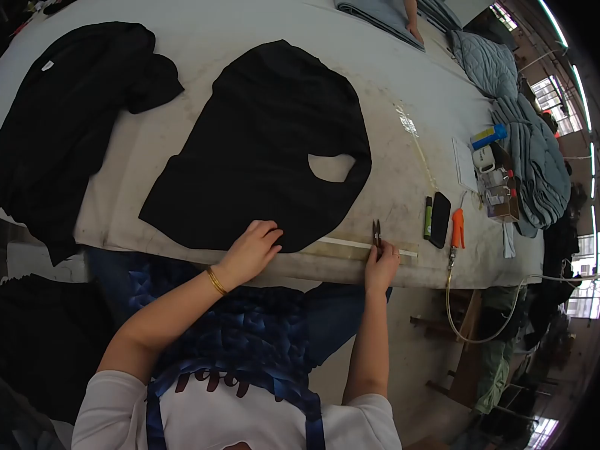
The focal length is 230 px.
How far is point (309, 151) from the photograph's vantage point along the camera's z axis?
1.665 ft

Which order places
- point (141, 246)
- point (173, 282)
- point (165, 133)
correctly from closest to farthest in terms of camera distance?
point (141, 246) < point (165, 133) < point (173, 282)

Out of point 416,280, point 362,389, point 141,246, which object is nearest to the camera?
point 362,389

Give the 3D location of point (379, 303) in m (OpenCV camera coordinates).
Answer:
(0.166, 0.159, 0.434)

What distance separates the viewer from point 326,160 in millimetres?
527

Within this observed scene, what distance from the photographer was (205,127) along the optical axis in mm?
445

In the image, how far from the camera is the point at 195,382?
0.190 m

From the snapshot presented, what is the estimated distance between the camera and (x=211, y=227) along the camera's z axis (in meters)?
0.442

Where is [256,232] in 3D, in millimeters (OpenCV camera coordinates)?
(-78, 13, 408)

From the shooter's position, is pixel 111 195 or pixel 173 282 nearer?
pixel 111 195

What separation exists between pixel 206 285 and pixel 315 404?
241 mm

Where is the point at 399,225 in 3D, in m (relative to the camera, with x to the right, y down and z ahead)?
(0.265, 0.001, 0.574)

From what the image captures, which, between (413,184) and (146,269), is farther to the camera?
(413,184)

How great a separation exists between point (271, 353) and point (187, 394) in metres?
0.238

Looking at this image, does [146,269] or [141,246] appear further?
[146,269]

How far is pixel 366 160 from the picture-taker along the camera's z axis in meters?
0.545

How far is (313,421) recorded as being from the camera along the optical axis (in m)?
0.185

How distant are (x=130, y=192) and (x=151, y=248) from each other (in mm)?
129

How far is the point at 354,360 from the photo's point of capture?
39.2 cm

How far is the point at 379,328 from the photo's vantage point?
16.15 inches

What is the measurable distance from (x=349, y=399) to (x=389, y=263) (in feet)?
0.945

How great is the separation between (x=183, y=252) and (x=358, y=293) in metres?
0.426

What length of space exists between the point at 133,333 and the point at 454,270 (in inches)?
32.70
